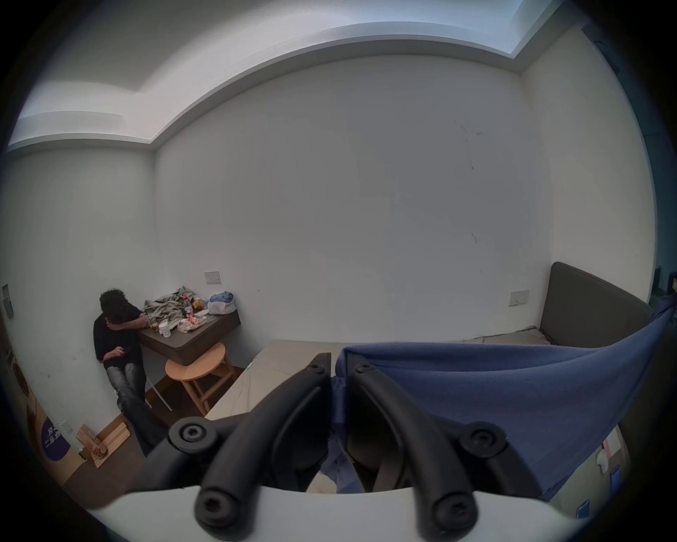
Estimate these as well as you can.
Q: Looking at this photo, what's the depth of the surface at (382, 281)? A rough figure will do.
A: 1098 mm.
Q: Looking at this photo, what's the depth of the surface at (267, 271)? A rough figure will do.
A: 1239 mm.
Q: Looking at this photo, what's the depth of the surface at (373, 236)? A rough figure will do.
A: 1049 mm.
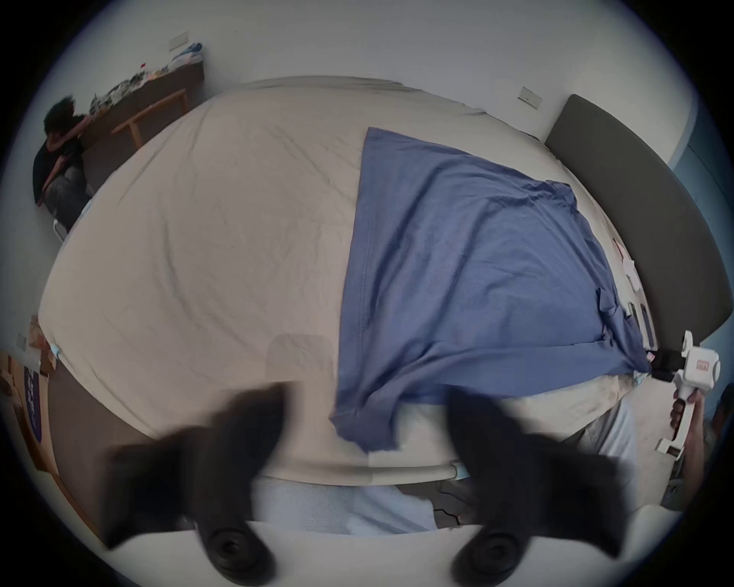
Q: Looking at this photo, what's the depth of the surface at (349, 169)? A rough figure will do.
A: 253 mm.
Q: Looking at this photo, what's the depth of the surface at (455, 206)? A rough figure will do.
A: 255 mm.
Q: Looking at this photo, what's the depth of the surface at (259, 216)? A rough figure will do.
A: 200 mm.
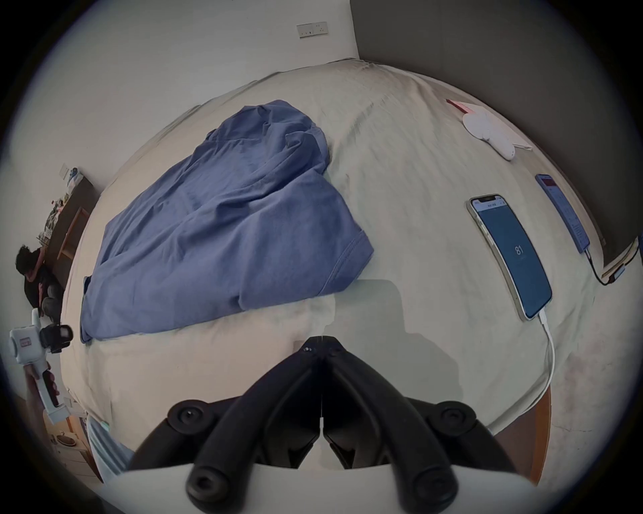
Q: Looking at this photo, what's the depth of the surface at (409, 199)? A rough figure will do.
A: 183 mm.
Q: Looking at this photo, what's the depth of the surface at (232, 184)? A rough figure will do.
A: 223 mm.
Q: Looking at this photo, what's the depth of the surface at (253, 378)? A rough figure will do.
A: 129 mm.
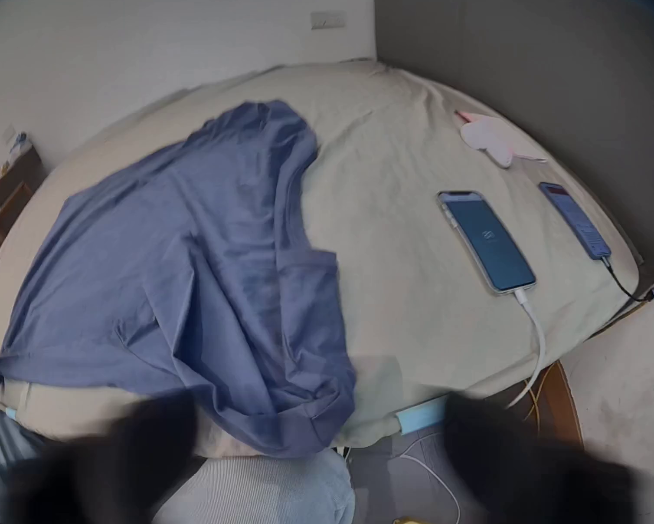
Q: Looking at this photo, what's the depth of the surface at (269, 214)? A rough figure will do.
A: 244 mm.
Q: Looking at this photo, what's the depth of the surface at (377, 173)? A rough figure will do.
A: 283 mm.
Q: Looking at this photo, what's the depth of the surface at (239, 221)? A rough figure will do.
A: 242 mm.
